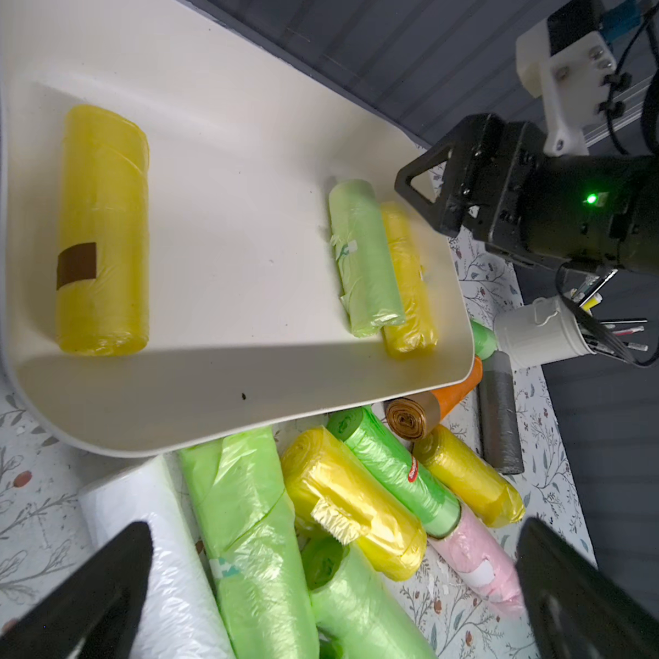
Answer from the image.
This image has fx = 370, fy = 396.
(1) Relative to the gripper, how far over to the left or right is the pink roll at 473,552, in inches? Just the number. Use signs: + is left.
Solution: -5.1
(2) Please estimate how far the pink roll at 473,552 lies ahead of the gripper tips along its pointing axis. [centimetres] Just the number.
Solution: 15.1
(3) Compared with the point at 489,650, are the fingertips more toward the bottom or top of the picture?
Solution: top
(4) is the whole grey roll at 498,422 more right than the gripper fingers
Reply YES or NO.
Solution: YES
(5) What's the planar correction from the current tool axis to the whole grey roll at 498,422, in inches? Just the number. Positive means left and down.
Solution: (-8.2, 8.5)
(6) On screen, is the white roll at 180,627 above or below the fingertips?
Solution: below
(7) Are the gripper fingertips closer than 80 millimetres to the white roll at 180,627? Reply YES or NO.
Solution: NO
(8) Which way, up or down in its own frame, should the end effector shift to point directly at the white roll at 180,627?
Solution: down
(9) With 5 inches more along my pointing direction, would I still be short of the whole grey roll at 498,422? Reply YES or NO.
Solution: YES
